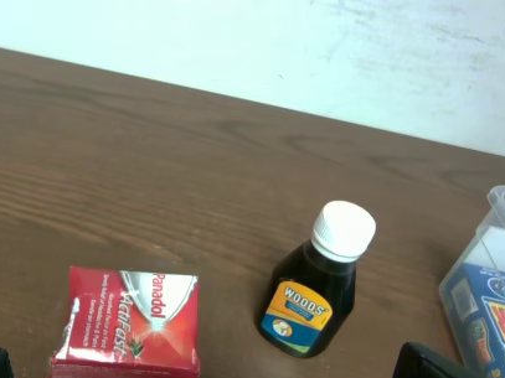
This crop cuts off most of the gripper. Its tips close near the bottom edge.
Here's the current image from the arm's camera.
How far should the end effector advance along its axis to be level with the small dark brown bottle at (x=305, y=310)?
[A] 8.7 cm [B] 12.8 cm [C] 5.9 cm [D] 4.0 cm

[B]

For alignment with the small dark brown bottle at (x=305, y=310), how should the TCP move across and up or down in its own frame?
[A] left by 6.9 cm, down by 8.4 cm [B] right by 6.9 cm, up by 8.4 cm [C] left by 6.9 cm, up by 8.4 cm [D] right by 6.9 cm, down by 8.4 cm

[D]

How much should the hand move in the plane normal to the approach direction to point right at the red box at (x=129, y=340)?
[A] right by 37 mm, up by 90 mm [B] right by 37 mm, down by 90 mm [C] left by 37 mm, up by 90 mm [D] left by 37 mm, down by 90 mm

[D]

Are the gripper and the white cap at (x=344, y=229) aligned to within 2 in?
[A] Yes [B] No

[B]

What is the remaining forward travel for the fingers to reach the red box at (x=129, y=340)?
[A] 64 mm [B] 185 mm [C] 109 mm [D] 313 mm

[C]

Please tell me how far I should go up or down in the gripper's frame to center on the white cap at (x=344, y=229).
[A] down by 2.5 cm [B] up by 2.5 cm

[A]

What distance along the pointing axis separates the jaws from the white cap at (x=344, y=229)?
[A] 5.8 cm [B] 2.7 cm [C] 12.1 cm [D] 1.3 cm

[C]

